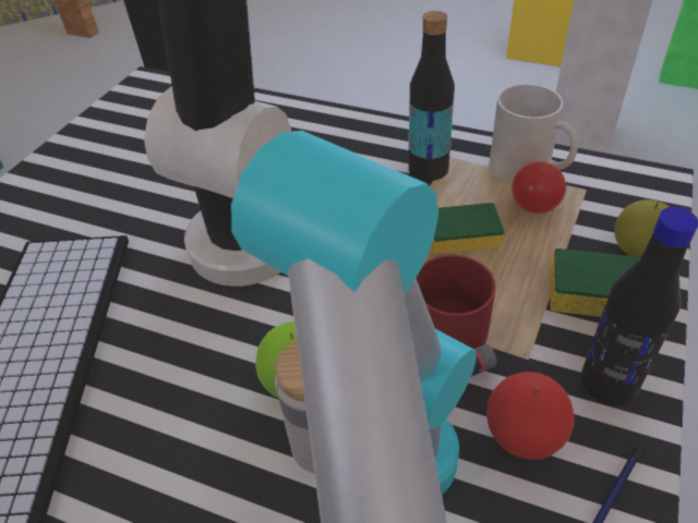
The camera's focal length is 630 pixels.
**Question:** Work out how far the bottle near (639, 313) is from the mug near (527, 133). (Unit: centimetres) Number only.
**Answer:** 36.3

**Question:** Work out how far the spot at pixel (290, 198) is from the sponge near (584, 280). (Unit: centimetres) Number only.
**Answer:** 51.9

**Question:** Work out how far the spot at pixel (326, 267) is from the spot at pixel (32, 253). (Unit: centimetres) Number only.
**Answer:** 67.7

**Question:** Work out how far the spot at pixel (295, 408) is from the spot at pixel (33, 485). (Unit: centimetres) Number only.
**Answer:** 27.5

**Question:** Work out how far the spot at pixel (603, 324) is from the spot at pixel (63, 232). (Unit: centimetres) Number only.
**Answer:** 69.4

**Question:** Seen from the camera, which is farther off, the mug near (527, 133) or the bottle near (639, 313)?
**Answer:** mug

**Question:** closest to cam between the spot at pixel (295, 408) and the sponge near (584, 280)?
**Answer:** spot at pixel (295, 408)

